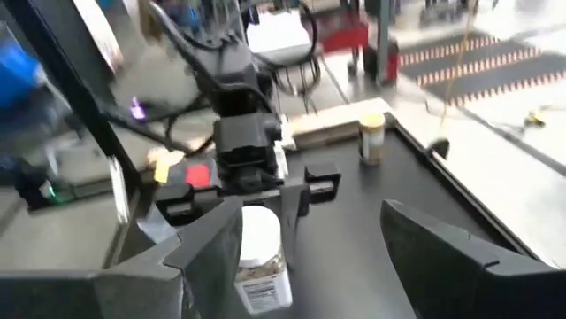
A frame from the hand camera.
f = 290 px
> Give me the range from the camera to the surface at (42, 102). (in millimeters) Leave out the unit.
2373
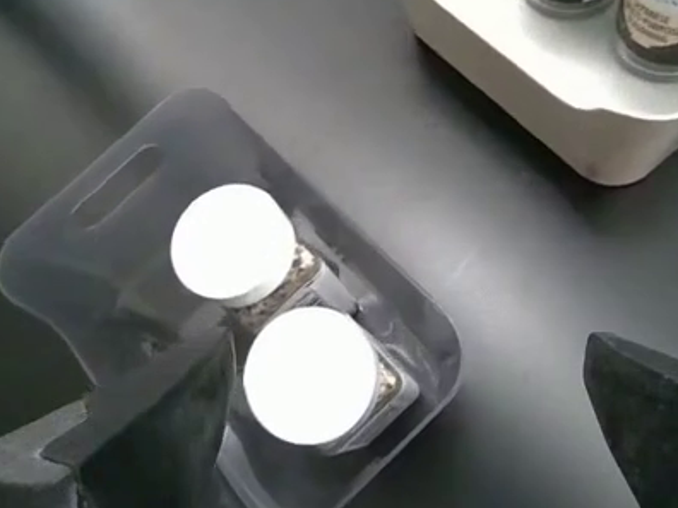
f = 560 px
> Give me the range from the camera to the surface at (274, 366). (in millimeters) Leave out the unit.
186
